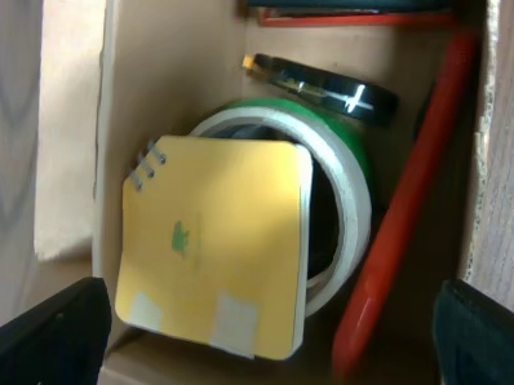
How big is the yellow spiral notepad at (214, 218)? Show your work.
True size ≈ 7.8 cm
Endpoints: (208, 344), (219, 139)
Apparent size = √((219 − 208)² + (344 − 139)²) = 205 px
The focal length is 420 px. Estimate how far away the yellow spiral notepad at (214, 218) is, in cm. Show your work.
Distance from the camera = focal length × true size ÷ apparent size = 420 × 7.8 ÷ 205 = 16.0 cm
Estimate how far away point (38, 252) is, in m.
0.291
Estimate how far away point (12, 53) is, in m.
0.354
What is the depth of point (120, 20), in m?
0.173
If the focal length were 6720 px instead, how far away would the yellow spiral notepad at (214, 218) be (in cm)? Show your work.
Distance from the camera = focal length × true size ÷ apparent size = 6720 × 7.8 ÷ 205 = 255.7 cm
